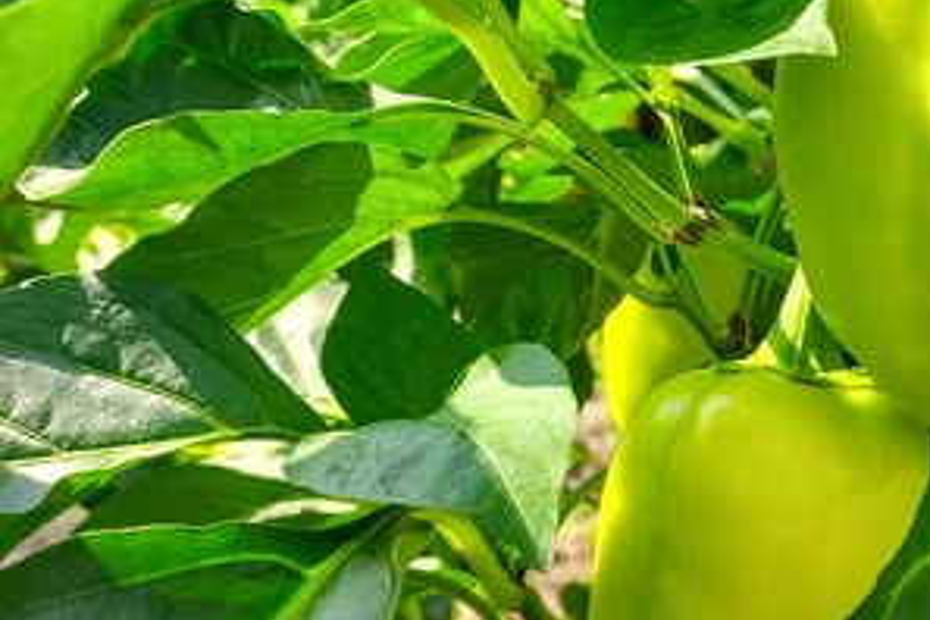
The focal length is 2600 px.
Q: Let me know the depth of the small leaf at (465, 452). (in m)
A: 0.441 meters or so.
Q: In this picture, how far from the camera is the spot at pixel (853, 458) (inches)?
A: I'd say 18.9 inches.
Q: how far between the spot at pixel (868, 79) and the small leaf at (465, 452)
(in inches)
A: Straight line: 3.8 inches.
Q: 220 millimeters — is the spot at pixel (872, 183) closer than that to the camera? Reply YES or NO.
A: NO
